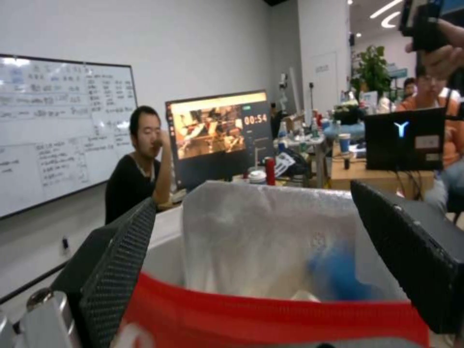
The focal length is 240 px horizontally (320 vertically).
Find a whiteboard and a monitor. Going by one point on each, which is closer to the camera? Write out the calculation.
Whiteboard: pixel (66, 110), depth: about 209.7 cm
Monitor: pixel (218, 131), depth: about 139.3 cm
Compare the depths: 139.3 < 209.7
Closer: monitor
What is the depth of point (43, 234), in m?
2.097
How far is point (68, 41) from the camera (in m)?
2.227
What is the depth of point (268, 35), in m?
5.950
